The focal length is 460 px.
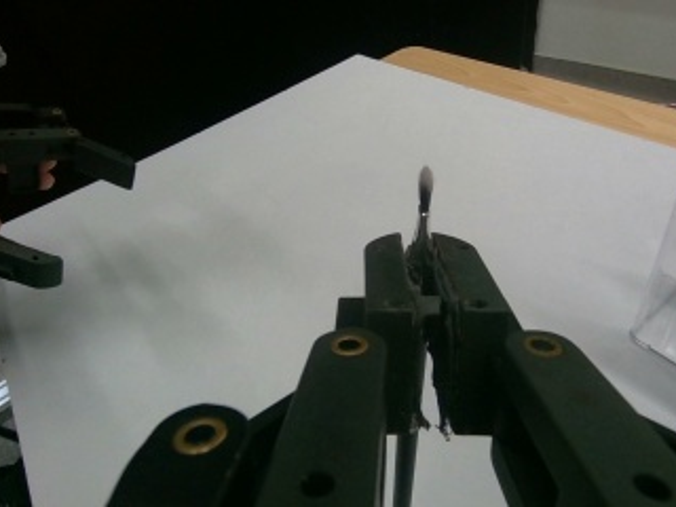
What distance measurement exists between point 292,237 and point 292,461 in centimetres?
33.3

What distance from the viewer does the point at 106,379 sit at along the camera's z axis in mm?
320

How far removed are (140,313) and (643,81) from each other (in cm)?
174.3

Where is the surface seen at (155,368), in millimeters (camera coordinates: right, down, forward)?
(-122, 77, 315)

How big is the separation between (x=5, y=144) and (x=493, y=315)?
1.062 ft

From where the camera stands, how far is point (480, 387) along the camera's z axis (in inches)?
3.04

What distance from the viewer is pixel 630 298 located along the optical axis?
26.7 cm

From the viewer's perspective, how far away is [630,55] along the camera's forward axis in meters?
1.472

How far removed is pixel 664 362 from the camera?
9.26 inches

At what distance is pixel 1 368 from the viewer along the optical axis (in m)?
1.265

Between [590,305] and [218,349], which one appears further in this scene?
[218,349]

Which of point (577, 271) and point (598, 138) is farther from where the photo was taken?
point (598, 138)

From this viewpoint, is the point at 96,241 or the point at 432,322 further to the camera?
the point at 96,241

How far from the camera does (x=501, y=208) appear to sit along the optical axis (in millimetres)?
351

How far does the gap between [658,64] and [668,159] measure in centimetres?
143.4

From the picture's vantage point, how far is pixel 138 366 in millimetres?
321

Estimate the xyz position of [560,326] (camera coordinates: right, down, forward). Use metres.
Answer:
(0.134, 0.044, 0.265)

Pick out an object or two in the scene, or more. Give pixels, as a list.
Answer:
- stick (423, 195)
